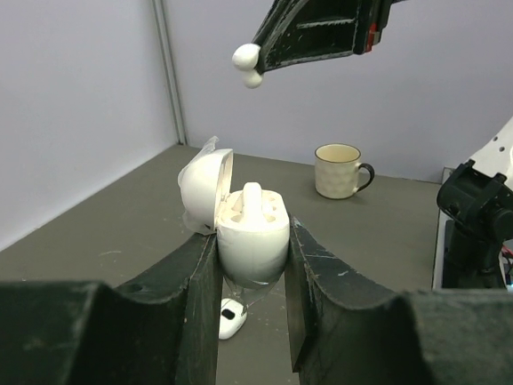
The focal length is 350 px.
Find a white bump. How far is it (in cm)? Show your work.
Position in the image: (245, 57)
Edge pixels: (241, 69), (250, 44)
Apparent span = √((250 - 241)² + (69 - 44)²) = 27 px
Actual span ≈ 1.7 cm
Distance from the camera = focal length × actual span / apparent span = 350 × 1.7 / 27 = 22.0 cm
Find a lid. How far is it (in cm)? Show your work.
Position in the image: (206, 178)
Edge pixels: (199, 231), (208, 154)
Apparent span = √((208 - 199)² + (231 - 154)²) = 78 px
Actual span ≈ 2.6 cm
Distance from the camera = focal length × actual span / apparent span = 350 × 2.6 / 78 = 11.7 cm
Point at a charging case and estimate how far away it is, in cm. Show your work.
Position in the image: (248, 218)
Edge pixels: (197, 157), (280, 274)
Apparent span = √((280 - 197)² + (274 - 157)²) = 143 px
Actual span ≈ 4.7 cm
Distance from the camera = focal length × actual span / apparent span = 350 × 4.7 / 143 = 11.5 cm
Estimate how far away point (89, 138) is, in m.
0.81
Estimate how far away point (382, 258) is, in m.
0.55
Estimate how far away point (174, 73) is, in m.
0.99
